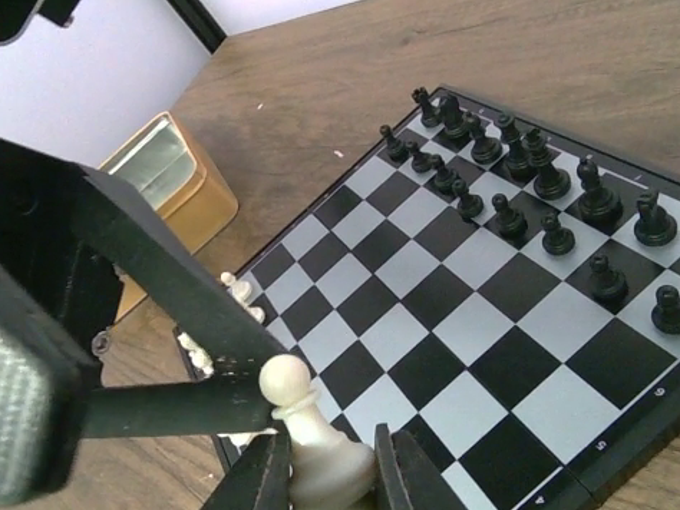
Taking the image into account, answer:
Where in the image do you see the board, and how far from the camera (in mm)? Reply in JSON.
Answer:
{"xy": [482, 394], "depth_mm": 264}

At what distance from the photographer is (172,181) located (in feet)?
2.074

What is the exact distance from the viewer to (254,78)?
68.0 centimetres

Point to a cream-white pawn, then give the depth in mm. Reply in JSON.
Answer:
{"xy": [289, 381], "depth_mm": 92}

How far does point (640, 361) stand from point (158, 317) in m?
0.374

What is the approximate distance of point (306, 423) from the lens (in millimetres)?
87

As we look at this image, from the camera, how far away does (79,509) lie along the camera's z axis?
388 mm

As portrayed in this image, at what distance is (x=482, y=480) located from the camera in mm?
241

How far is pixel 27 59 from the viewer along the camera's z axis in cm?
69.6

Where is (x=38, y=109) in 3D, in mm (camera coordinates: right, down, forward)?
(-391, -189, 710)

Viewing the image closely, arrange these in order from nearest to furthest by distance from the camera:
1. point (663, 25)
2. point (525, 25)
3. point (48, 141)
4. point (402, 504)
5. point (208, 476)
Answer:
point (402, 504)
point (208, 476)
point (663, 25)
point (525, 25)
point (48, 141)

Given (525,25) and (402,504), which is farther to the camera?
(525,25)

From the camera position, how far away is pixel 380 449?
8.5 centimetres

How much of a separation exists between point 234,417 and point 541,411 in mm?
185

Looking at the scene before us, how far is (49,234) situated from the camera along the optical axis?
0.128m

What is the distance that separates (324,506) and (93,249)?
2.96 inches

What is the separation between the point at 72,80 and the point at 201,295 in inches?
29.69

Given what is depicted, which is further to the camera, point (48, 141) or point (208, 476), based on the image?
point (48, 141)

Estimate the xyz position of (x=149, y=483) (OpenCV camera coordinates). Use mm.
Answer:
(-127, 154, 367)
